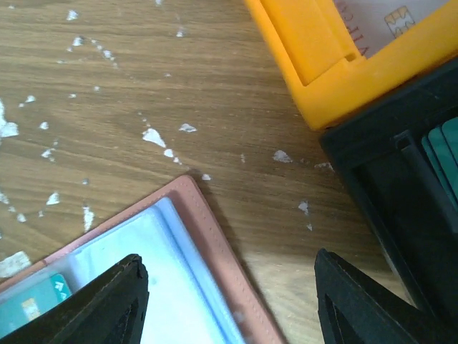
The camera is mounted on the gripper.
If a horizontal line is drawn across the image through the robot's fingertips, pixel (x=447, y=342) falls below it.
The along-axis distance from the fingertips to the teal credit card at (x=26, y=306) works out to 3.2 cm.
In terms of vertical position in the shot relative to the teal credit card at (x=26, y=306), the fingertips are further up.
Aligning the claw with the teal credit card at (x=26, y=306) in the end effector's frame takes 11.2 cm to the left and 6.0 cm down.
